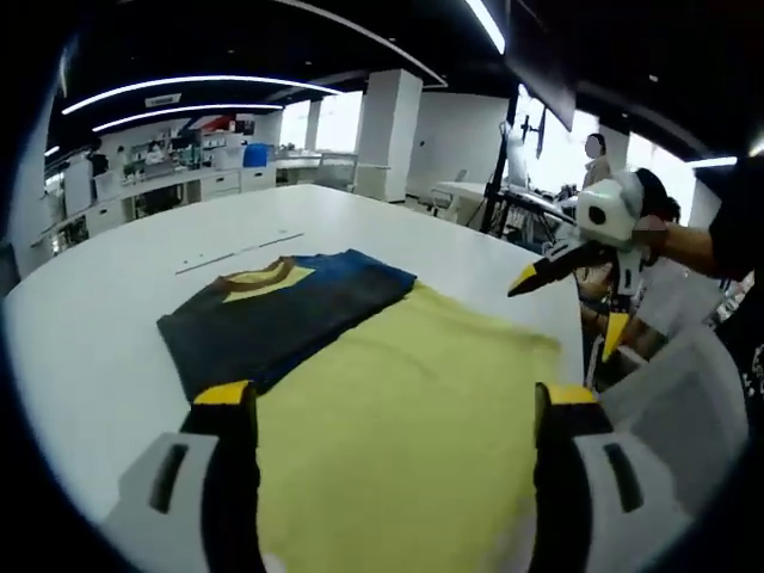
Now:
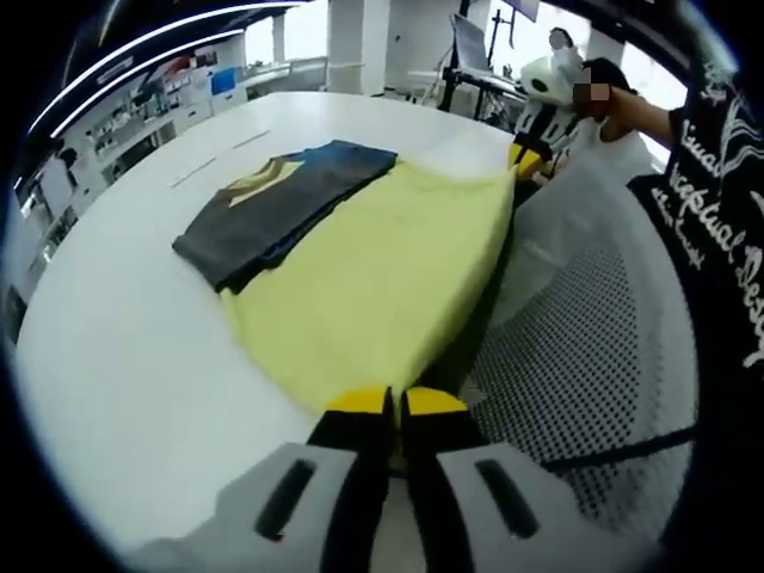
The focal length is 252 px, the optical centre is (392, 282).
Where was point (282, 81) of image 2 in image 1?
[311, 171]
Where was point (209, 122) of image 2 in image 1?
[232, 198]
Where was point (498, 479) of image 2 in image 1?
on the gripper
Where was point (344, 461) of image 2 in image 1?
on the gripper
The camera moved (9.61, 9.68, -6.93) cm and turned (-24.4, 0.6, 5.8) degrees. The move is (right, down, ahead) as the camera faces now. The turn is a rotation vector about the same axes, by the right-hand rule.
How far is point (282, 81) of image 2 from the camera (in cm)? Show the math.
Same point in image 1: (311, 171)
Lens distortion: too large to triangulate
Depth by eye ≈ 197.8 cm
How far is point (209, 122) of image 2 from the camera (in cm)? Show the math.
Same point in image 1: (232, 198)
Lens distortion: too large to triangulate
Depth by eye ≈ 66.5 cm
